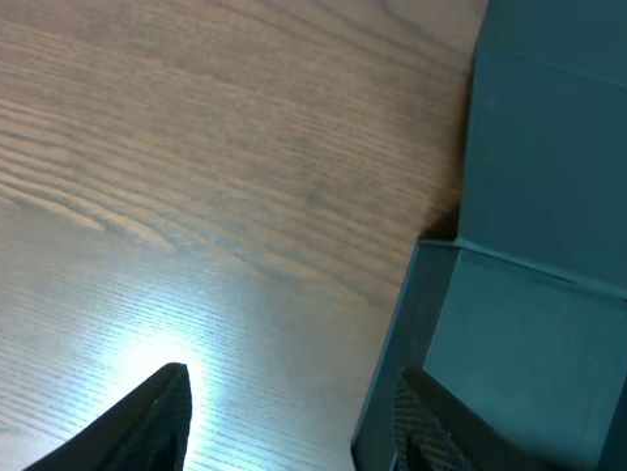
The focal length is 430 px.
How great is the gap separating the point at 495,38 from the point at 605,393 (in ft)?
0.990

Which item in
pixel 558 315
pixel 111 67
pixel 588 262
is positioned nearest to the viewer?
pixel 588 262

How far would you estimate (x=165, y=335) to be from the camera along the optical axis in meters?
0.340

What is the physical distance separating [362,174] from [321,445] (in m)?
0.224

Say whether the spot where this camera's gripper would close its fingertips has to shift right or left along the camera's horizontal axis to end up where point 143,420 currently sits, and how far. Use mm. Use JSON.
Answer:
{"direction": "left", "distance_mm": 21}

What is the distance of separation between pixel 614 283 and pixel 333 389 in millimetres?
210

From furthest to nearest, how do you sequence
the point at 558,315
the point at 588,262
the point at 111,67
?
the point at 558,315 > the point at 111,67 > the point at 588,262

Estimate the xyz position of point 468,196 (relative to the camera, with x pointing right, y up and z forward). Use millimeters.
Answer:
(100, 25, 281)

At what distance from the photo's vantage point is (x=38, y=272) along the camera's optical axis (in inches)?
13.09

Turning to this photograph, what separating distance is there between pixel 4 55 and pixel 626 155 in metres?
0.489

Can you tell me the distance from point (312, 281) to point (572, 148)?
215 mm

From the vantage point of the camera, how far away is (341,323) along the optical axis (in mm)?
347

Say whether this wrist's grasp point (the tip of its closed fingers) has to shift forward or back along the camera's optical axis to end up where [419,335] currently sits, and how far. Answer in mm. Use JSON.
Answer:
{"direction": "forward", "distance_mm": 195}

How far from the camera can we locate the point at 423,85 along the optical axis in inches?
13.60

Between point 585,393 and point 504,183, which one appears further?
point 585,393

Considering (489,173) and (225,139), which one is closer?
(489,173)

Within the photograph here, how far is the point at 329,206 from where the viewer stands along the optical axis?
0.344m

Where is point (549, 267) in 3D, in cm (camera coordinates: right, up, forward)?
(14.6, -2.0, 27.1)

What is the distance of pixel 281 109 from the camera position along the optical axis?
340mm

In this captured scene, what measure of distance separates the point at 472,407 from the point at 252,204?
24.4 cm

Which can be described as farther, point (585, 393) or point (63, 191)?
point (585, 393)

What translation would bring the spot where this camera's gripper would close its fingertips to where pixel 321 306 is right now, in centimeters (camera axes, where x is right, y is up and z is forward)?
(1.3, -2.4, 25.1)

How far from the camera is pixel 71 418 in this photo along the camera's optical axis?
1.106 ft

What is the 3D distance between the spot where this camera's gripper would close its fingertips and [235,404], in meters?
0.276

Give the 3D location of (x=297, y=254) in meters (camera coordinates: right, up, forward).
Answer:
(-0.014, -0.015, 0.344)

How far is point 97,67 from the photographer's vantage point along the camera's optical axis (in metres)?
0.331

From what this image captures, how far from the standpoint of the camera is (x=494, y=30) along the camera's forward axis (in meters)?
0.347
